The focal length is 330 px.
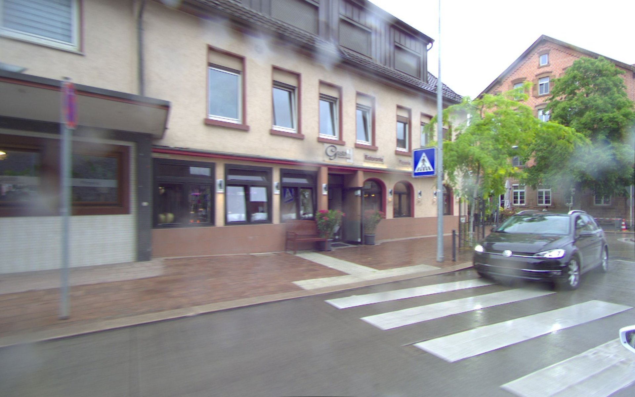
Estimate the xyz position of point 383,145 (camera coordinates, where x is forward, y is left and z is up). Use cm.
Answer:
(1361, -264, 221)

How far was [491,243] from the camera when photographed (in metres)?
6.46

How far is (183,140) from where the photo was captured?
8362mm

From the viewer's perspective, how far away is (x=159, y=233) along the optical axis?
7.85 meters

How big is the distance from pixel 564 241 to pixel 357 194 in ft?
22.9

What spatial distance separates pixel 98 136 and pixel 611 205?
36.8 metres

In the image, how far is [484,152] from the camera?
9.82m

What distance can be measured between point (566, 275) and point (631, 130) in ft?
90.2

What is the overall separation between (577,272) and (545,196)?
3661 centimetres

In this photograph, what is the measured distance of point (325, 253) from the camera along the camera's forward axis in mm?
9477

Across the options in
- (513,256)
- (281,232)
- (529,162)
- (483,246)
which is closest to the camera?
(513,256)

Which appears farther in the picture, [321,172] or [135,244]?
[321,172]

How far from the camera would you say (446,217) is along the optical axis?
17.0 metres

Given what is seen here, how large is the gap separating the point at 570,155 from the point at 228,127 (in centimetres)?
2626

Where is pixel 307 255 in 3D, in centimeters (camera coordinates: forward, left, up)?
(898, 35, -144)

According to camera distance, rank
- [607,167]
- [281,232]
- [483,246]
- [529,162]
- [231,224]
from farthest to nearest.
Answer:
1. [529,162]
2. [607,167]
3. [281,232]
4. [231,224]
5. [483,246]

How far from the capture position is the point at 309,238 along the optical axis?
10726 millimetres

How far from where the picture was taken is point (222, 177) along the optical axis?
8951 millimetres

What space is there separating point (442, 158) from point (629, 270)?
5547mm

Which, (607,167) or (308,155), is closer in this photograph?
(308,155)

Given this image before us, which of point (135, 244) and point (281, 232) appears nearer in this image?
point (135, 244)

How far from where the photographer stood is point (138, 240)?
7.27m

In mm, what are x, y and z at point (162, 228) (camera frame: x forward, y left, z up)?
(7875, 3802, -645)
